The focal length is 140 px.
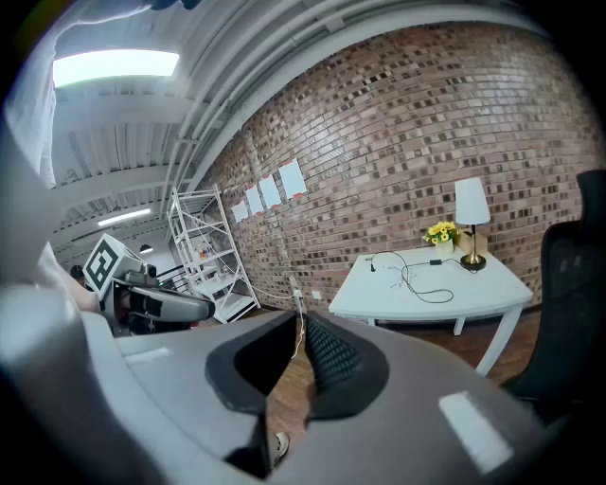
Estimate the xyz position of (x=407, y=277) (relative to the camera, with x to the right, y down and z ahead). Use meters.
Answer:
(0.491, 0.170, 0.569)

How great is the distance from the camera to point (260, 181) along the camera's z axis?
135.9 cm

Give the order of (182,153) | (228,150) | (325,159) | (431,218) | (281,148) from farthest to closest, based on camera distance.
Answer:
1. (182,153)
2. (228,150)
3. (281,148)
4. (325,159)
5. (431,218)

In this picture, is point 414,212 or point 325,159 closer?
point 414,212

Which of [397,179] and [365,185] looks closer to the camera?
[397,179]

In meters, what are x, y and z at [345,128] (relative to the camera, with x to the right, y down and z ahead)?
(0.296, -0.787, 0.823)

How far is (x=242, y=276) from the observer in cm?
197.6

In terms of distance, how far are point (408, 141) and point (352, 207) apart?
577 mm

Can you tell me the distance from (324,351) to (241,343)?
2.12 inches

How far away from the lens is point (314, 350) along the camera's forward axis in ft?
0.29

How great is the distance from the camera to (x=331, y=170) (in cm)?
97.2

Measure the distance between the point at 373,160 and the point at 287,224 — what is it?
2.925 ft

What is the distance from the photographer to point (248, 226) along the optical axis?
166.1 cm

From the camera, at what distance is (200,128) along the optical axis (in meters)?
1.20

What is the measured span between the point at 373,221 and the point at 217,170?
2.08 meters

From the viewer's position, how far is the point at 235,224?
5.965ft

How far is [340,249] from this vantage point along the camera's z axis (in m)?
1.12
